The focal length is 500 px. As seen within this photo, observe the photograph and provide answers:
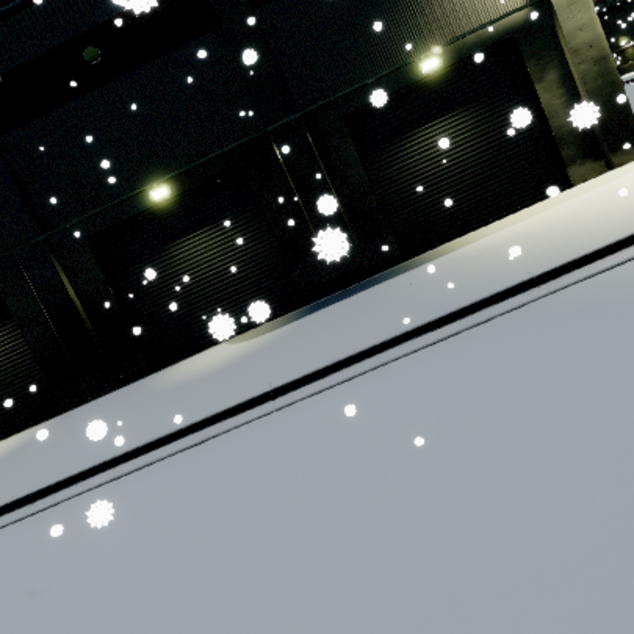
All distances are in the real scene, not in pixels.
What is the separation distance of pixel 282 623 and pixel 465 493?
2.01m

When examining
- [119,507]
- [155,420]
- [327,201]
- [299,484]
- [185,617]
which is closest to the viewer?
[327,201]

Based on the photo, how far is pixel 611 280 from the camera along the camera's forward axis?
808cm

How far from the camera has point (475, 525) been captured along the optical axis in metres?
4.69

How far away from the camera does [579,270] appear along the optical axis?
879 centimetres

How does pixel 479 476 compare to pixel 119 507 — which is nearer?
pixel 479 476

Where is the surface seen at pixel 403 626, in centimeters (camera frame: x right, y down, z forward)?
(61, 226, 407)

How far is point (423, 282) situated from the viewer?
37.5ft

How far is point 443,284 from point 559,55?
7.71 metres

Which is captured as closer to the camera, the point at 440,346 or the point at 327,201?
the point at 327,201

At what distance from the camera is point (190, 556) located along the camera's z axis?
19.7ft

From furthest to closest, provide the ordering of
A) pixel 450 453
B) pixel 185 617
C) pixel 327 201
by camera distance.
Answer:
pixel 450 453 > pixel 185 617 > pixel 327 201

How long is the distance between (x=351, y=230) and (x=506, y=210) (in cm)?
448

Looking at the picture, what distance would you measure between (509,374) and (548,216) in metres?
6.86

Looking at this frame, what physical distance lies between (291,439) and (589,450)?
3.97 meters

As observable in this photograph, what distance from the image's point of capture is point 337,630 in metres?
4.29

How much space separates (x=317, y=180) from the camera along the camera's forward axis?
44.0ft

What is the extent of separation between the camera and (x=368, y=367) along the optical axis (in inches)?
344

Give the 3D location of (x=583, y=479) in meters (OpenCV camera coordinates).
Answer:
(2.24, 1.35, 4.66)

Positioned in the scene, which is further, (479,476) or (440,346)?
(440,346)

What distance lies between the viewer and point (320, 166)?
1333cm

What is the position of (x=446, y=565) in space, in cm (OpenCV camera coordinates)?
(102, 197, 441)

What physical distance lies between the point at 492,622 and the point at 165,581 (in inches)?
140
